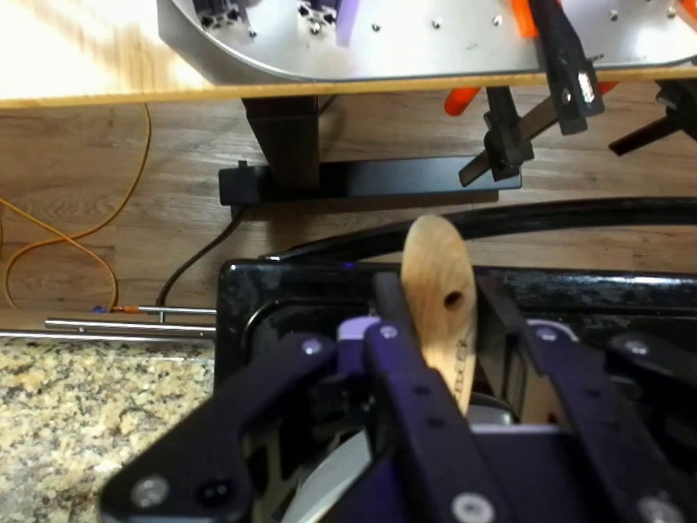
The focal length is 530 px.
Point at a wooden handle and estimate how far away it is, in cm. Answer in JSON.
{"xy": [436, 277], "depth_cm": 15.0}
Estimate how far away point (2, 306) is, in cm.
119.2
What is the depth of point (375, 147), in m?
1.235
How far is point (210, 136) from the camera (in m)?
1.227
